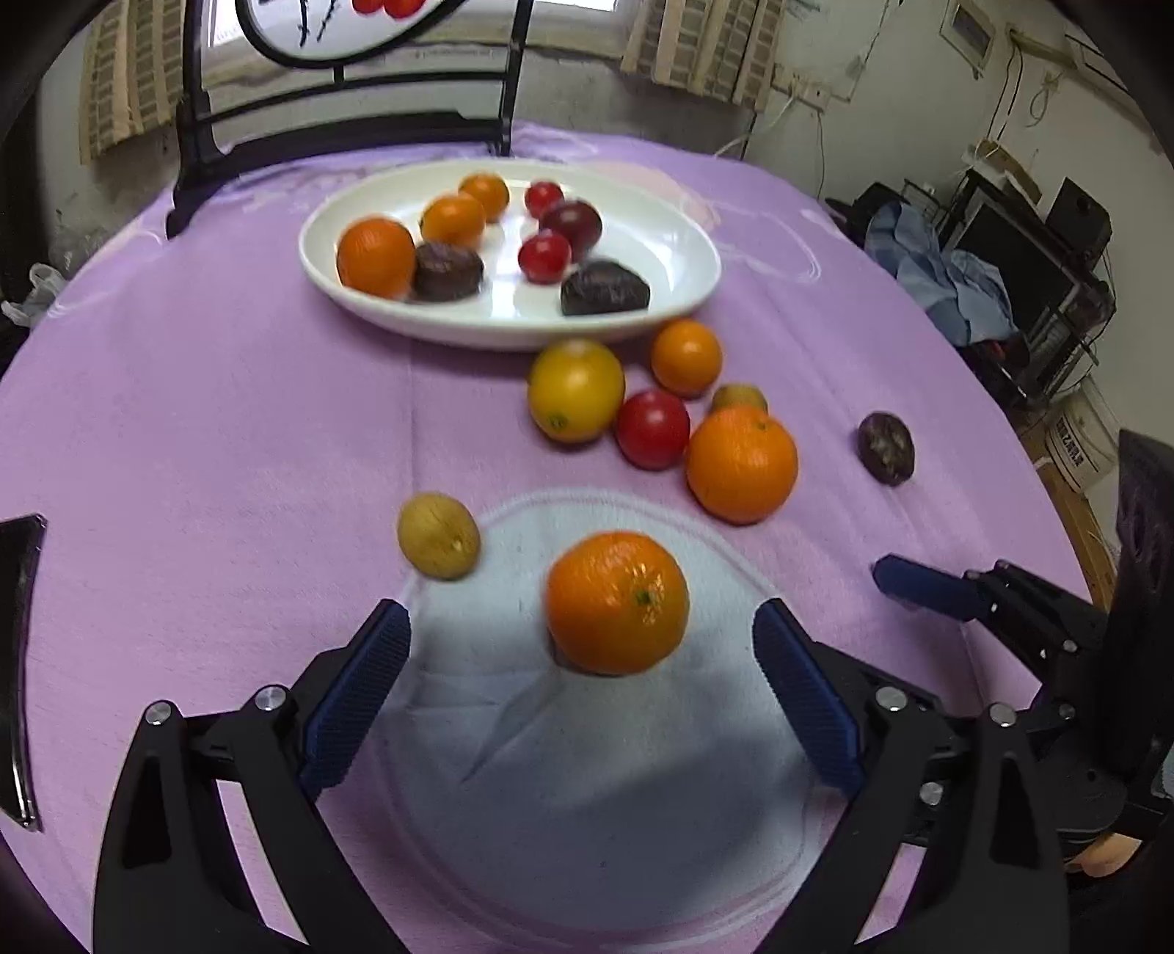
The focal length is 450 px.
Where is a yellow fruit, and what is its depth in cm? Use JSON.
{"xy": [577, 379], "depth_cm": 16.0}
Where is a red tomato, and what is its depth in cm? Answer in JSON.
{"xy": [654, 419], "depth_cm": 17.1}
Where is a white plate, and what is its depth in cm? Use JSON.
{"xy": [650, 236], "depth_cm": 29.1}
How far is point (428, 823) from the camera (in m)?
0.097
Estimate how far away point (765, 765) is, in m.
0.122
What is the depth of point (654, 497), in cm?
17.6
